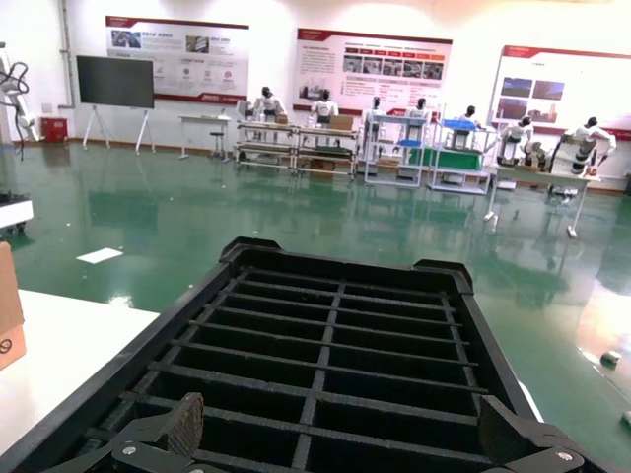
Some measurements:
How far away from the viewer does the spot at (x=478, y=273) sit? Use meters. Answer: 2.96
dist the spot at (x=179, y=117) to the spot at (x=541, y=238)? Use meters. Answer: 5.53
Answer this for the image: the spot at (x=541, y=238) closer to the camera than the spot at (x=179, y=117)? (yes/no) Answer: yes
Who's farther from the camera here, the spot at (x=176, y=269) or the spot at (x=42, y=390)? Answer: spot at (x=176, y=269)
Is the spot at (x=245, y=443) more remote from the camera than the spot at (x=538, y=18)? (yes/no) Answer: no
